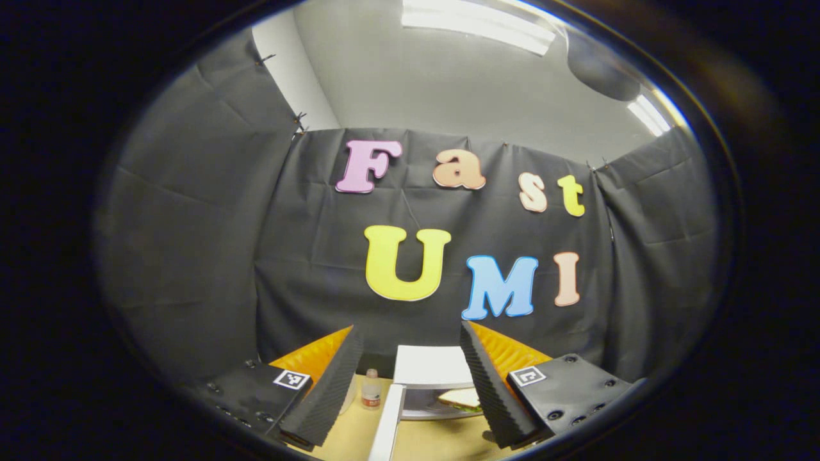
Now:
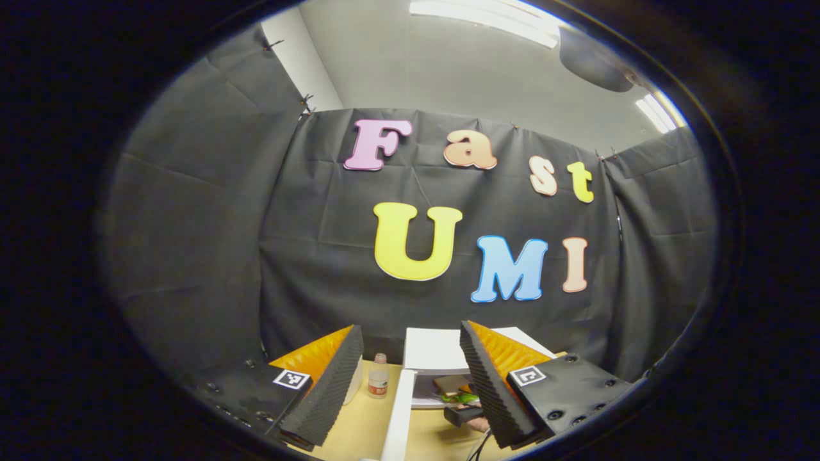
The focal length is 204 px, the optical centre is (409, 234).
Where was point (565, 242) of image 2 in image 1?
[556, 257]
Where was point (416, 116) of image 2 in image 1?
[406, 136]
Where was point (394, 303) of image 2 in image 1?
[385, 321]
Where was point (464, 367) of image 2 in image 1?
[450, 381]
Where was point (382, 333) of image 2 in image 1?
[373, 350]
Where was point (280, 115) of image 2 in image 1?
[274, 134]
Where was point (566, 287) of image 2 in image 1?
[558, 301]
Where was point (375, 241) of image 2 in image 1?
[366, 263]
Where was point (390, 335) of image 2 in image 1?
[381, 352]
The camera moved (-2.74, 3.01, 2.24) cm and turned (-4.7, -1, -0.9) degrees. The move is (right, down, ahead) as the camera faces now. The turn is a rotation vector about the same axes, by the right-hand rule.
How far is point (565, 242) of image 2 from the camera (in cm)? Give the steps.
Match in image 1: (556, 257)
Lens distortion: too large to triangulate
Depth by eye ≈ 78.6 cm
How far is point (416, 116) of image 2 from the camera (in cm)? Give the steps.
Match in image 1: (406, 136)
Lens distortion: too large to triangulate
Depth by eye ≈ 95.2 cm
